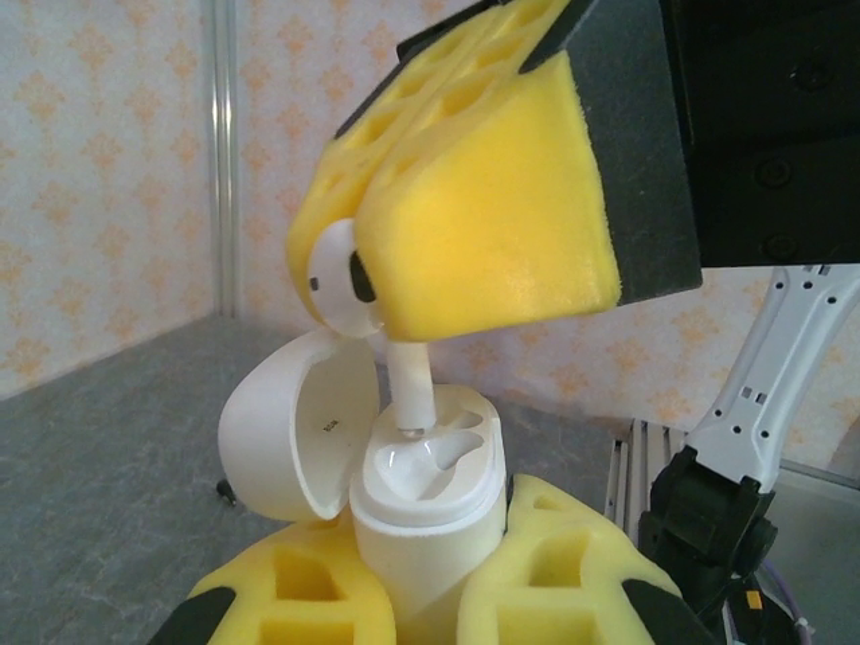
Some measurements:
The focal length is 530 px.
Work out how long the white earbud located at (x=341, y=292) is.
It's about 0.6 inches long.
